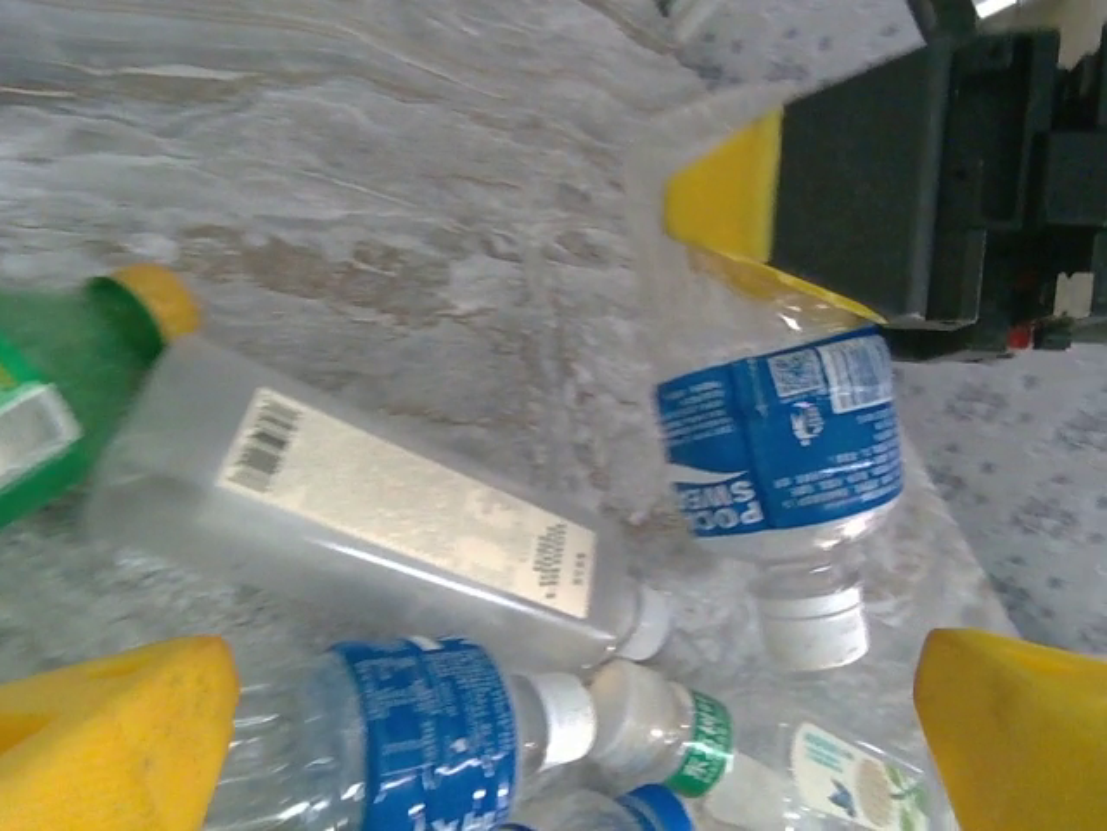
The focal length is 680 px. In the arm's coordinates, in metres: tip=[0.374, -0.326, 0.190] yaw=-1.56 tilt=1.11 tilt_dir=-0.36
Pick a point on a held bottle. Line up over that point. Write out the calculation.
Held bottle: at (779, 450)
Going straight down, the gripper lands at: (314, 738)
Offset right in the image ≈ 0.078 m
Offset up in the image ≈ 0.065 m
Image right, in the arm's axes = (cos(yaw), sin(yaw)) = (cos(-1.56), sin(-1.56)) = (0.011, -1.000)
Image up, in the arm's axes = (-sin(yaw), cos(yaw)) = (1.000, 0.011)
Move = offset right × image right + offset up × image up = 0.078 × (0.011, -1.000) + 0.065 × (1.000, 0.011) = (0.066, -0.077) m
New position = tip + move = (0.374, -0.326) + (0.066, -0.077) = (0.440, -0.403) m
Distance to move = √(0.066² + (-0.077)²) = 0.101 m
Lined up already (within 0.02 m)? 0.101 ≥ 0.02, so no
